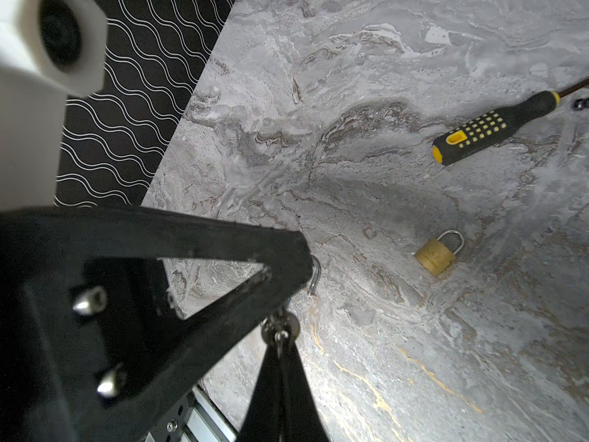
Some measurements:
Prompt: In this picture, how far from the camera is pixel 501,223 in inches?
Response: About 8.7 inches

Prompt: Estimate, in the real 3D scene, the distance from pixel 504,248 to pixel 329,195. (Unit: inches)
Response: About 6.6 inches

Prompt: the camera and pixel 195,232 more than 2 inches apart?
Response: Yes

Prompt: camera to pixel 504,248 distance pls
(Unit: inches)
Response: About 8.5 inches

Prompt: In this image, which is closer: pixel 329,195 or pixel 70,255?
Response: Pixel 70,255

